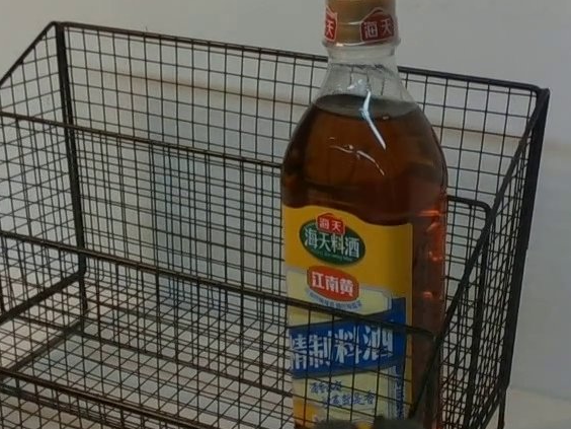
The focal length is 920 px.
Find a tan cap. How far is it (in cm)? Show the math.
Position in the image: (360, 23)
Endpoints: (325, 17), (395, 17)
Apparent size = 395 - 325 = 70 px
Real size: about 3.3 cm
Depth = focal length * real size / apparent size = 920 * 3.3 / 70 = 43.4 cm
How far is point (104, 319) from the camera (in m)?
0.77
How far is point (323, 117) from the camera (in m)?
0.46
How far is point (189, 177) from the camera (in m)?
0.72
